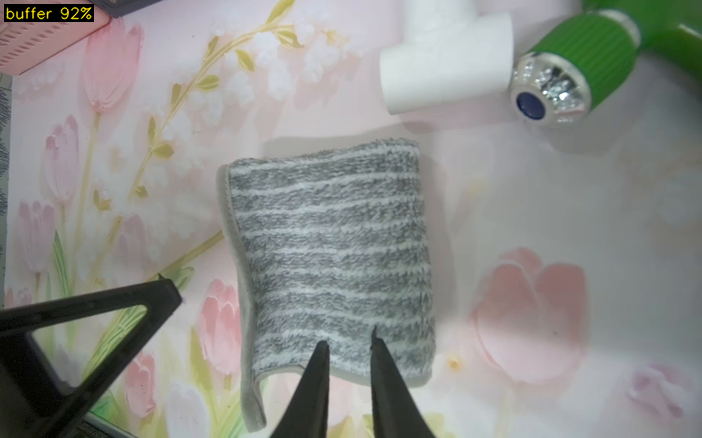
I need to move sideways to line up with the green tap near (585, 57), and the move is 3.7 in to the right.
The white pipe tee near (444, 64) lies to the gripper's right.
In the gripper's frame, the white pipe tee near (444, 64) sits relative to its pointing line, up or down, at 3.8 in up.
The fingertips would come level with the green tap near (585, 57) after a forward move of 2.0 in.
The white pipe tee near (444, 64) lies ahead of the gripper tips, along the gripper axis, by 3.0 in.
